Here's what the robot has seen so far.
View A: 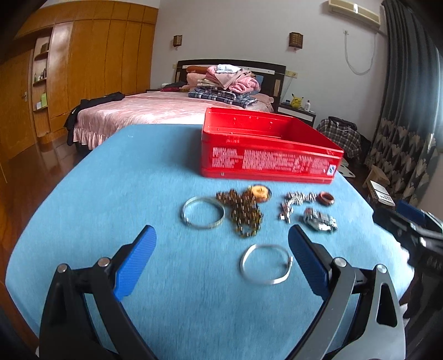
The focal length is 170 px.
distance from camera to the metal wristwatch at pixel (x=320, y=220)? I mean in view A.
7.0 inches

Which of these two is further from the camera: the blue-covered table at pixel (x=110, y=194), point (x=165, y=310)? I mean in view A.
The blue-covered table at pixel (x=110, y=194)

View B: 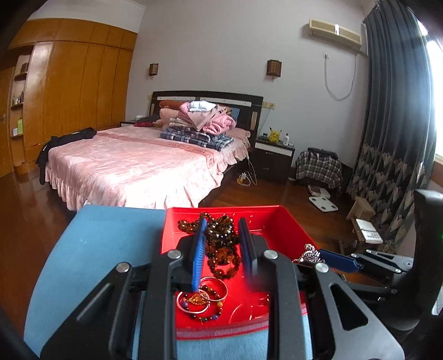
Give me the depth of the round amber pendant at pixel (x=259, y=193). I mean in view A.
8.7 inches

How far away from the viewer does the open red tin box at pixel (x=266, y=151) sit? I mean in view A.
9.1 inches

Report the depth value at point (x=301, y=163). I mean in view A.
9.7 inches

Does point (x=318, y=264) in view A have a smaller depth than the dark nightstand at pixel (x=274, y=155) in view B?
Yes

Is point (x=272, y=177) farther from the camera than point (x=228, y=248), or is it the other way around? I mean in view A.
Point (x=272, y=177)

